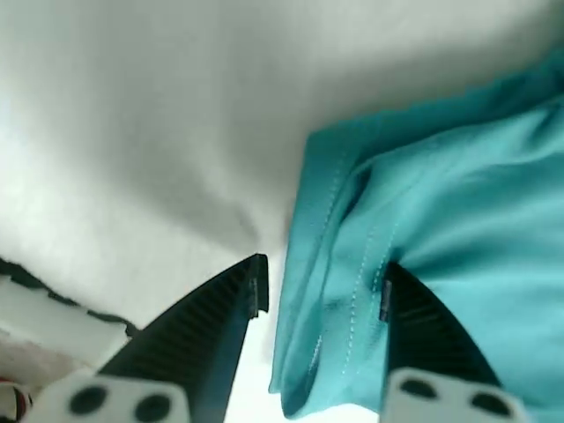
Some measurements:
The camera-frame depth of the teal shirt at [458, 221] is 101 millimetres.
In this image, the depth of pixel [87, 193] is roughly 112 millimetres.
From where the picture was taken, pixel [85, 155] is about 105 millimetres away.
